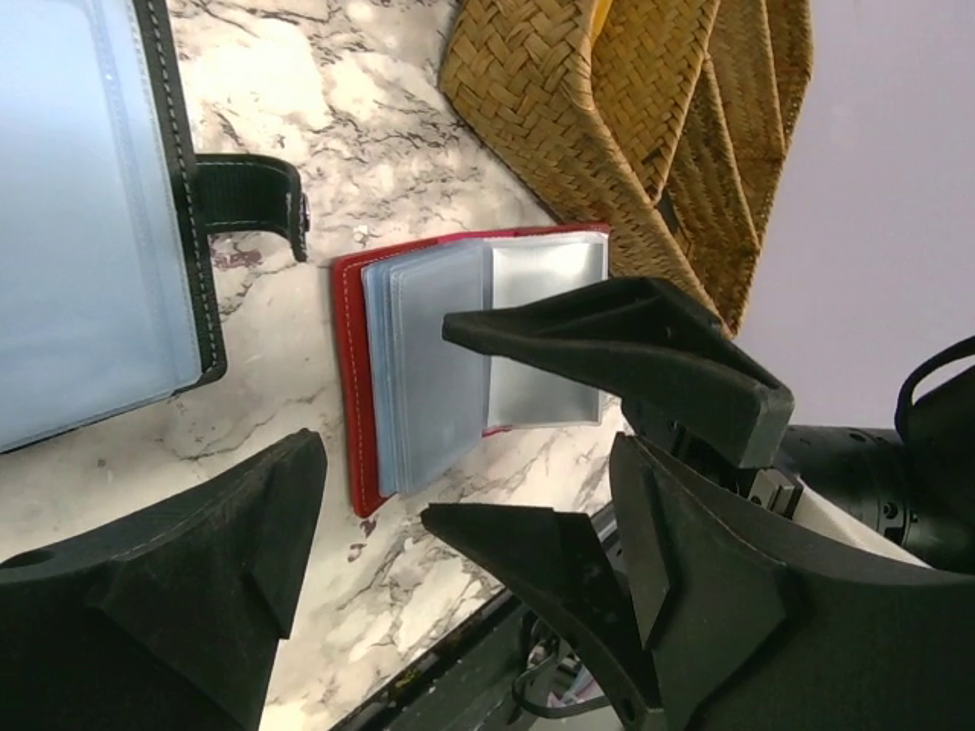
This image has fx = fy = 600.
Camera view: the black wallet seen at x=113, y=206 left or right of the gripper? Left
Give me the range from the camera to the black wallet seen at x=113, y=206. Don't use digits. Fourteen centimetres
